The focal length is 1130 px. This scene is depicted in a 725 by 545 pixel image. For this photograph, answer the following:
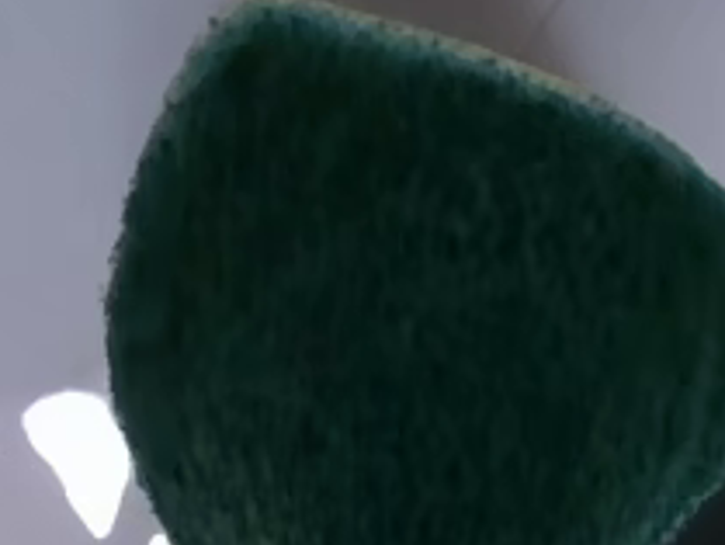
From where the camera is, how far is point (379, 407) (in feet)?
0.273

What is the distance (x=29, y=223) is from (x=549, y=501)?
0.387ft

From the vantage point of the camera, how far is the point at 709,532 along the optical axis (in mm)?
191

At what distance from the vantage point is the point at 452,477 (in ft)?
0.266

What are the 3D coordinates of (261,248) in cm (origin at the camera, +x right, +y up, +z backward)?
(-0.8, 0.2, -9.0)

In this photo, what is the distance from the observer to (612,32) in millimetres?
173

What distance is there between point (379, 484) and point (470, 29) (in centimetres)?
10.6

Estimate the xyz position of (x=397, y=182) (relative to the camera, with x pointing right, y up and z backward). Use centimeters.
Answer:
(0.3, 0.7, -8.9)

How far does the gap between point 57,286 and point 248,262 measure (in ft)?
0.322

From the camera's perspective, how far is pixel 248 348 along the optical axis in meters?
0.088

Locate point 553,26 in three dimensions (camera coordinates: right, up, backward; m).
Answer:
(0.029, 0.037, -0.172)

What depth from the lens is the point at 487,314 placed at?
0.277ft

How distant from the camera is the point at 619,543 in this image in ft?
0.281

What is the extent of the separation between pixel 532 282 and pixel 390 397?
0.014 meters

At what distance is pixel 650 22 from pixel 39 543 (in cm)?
13.1

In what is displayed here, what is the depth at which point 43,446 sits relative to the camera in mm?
187

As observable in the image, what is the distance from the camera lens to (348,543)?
0.266 ft

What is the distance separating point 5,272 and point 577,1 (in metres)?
0.098
